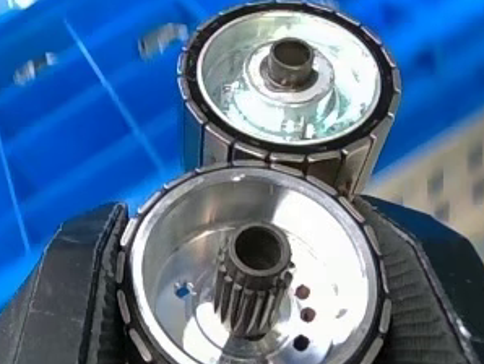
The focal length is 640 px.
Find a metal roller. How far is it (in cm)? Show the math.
Location: (255, 307)
Edges: (126, 327), (384, 282)
Size in the image = √((384 − 126)² + (327 − 282)²) = 262 px
Actual size ≈ 3.3 cm
Distance = focal length × actual size ÷ size in the image = 640 × 3.3 ÷ 262 = 8.1 cm
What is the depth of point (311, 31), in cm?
10.7
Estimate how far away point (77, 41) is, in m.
0.38
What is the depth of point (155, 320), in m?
0.08
